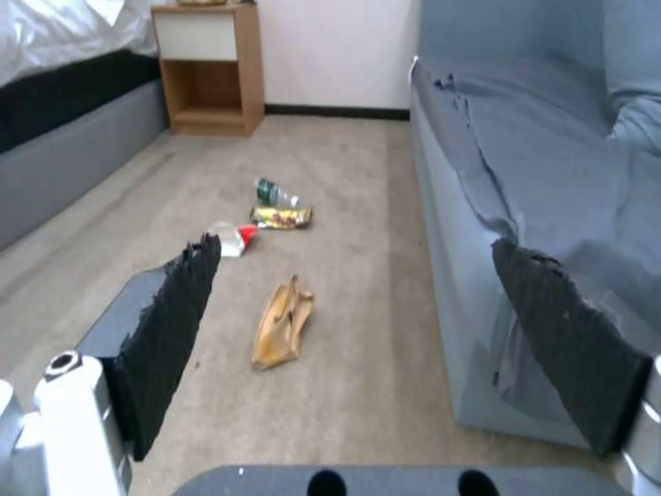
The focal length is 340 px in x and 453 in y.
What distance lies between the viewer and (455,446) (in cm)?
60.3

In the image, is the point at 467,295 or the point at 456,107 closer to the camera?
the point at 467,295

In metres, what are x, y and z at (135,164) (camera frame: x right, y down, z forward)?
(-0.837, -0.272, 1.418)

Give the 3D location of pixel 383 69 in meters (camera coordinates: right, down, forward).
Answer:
(0.279, -0.717, 1.775)

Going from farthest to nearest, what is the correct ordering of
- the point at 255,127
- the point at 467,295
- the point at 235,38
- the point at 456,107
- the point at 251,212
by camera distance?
1. the point at 255,127
2. the point at 235,38
3. the point at 251,212
4. the point at 456,107
5. the point at 467,295

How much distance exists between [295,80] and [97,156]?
100.8cm

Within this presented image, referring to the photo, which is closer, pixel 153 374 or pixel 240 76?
pixel 153 374

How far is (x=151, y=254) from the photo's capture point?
3.219 feet

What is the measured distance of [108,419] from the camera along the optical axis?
0.065 m

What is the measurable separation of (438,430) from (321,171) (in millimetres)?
955

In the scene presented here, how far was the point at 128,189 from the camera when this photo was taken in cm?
126.3

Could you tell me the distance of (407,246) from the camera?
3.385 ft

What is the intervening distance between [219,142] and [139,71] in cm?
41.8

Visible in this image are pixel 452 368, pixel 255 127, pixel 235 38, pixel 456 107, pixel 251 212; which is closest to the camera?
pixel 452 368

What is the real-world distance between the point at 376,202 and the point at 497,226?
76.7cm

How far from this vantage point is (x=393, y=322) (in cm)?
81.2

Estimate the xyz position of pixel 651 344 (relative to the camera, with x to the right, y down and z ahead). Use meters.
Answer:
(0.070, 0.016, 0.072)

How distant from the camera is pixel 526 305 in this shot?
0.107m

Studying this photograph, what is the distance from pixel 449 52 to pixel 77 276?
5.121 feet

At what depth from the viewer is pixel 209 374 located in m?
0.695

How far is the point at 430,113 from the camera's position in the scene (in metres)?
0.925

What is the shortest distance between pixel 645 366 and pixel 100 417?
0.108 m

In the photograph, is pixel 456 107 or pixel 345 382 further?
pixel 456 107
